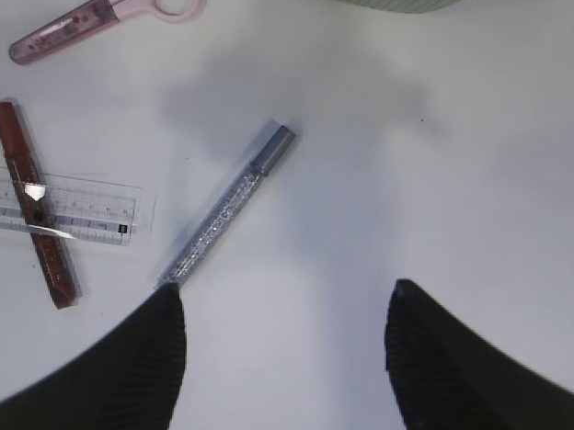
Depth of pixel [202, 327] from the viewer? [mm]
about 296 millimeters
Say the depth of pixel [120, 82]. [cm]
about 28 centimeters
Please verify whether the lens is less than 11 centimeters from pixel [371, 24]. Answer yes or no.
no
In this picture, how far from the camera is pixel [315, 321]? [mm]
about 298 millimeters
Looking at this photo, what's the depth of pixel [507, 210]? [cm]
about 30 centimeters
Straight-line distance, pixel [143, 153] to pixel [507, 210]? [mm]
about 237 millimeters
